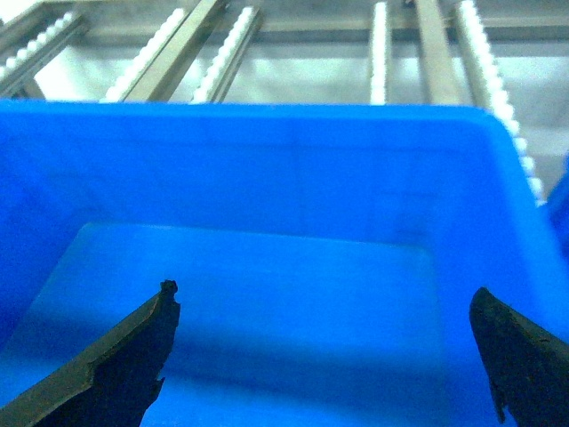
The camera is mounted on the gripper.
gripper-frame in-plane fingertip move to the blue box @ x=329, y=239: right: 0.025 m / down: 0.127 m
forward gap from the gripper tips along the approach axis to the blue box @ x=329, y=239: 0.231 m
